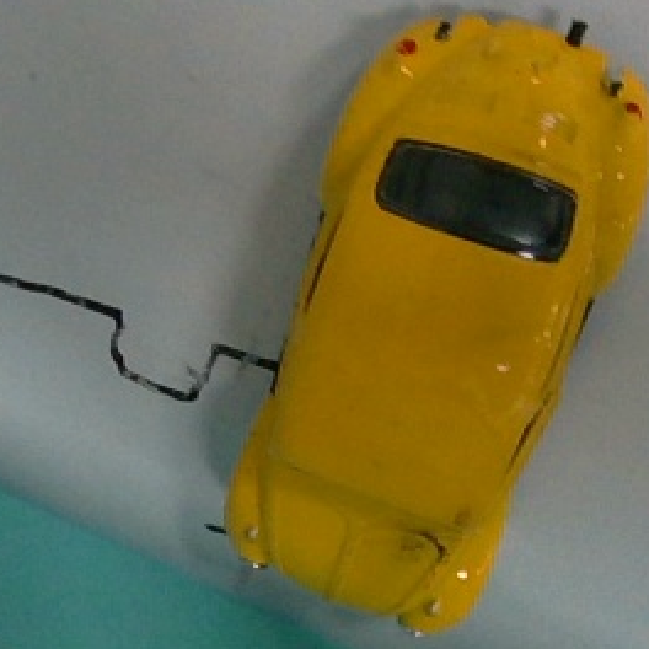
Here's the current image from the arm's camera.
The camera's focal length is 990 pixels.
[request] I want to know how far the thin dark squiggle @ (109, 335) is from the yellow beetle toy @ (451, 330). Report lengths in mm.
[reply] 79
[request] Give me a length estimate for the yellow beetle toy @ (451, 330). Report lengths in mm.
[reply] 95
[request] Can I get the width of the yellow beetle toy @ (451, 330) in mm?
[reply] 38
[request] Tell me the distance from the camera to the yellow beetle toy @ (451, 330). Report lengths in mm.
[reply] 133
